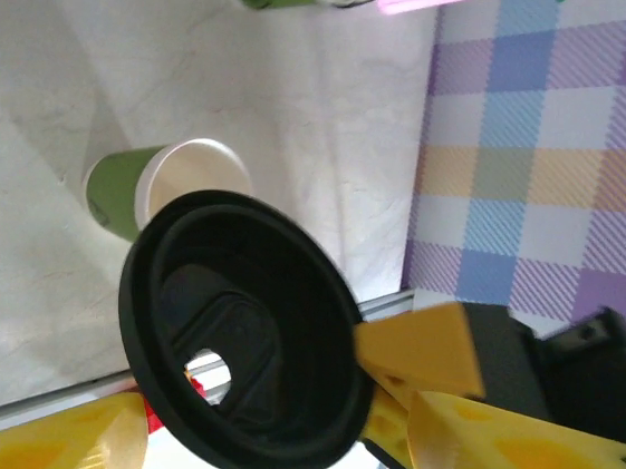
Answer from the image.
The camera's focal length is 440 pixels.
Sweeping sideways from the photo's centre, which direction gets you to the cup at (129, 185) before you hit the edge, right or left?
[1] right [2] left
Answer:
2
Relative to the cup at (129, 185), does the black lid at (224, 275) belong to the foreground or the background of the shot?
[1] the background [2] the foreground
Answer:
2
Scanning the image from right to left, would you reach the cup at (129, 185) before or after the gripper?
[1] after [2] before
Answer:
1
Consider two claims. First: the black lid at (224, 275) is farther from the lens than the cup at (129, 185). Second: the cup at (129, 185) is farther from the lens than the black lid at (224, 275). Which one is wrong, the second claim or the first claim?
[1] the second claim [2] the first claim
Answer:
2
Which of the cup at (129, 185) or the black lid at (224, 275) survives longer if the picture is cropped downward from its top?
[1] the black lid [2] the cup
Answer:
1
